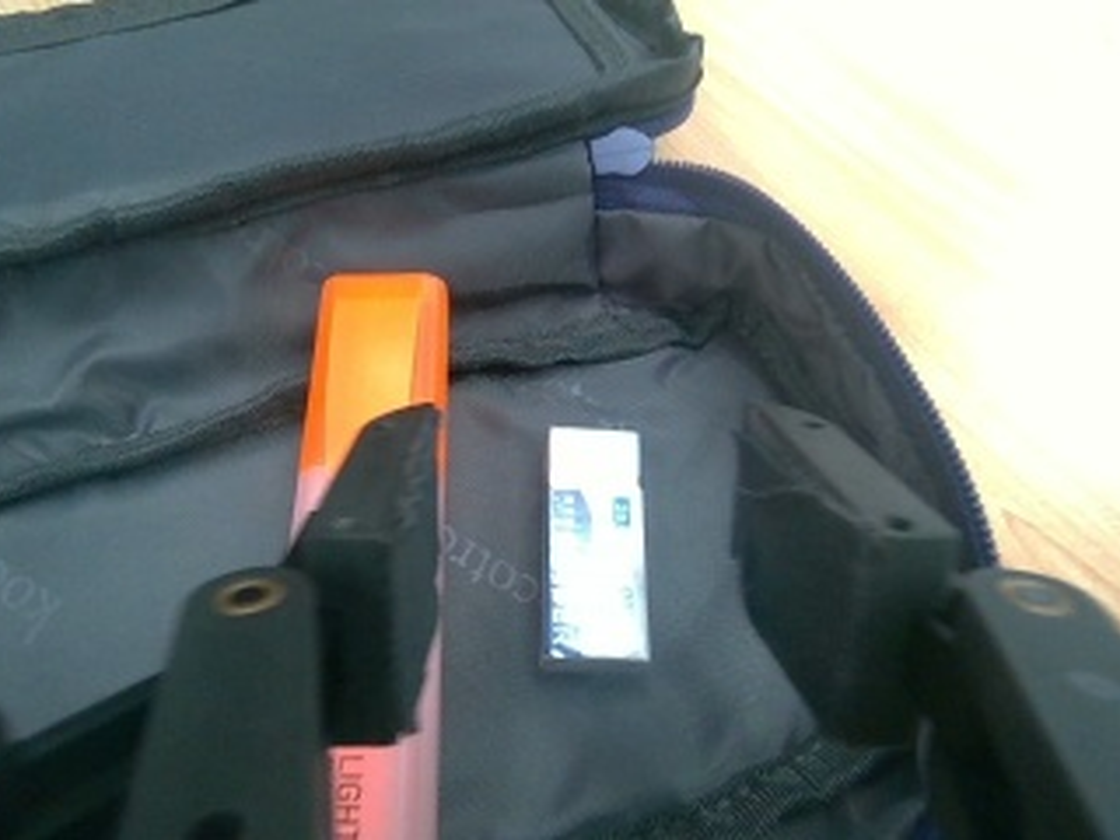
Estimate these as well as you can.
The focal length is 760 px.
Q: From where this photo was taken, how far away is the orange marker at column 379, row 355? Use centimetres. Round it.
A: It's 13 cm away.
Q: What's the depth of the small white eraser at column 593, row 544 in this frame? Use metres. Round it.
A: I'd say 0.13 m.
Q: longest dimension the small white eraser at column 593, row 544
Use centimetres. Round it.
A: Around 4 cm, longest side.
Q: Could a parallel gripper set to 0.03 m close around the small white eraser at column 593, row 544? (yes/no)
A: yes
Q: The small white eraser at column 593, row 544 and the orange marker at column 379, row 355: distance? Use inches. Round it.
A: approx 2 in
